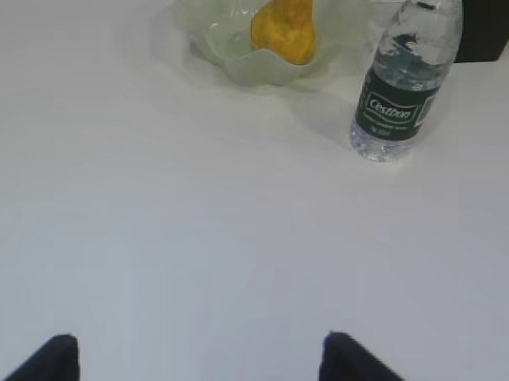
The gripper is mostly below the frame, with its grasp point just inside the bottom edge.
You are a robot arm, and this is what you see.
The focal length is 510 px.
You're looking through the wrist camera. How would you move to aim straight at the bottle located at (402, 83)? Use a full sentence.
Aiming the tool tip at the bottle located at (402, 83) without moving forward requires 17 centimeters to the right and 4 centimeters up.
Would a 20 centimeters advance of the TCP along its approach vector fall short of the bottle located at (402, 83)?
Yep
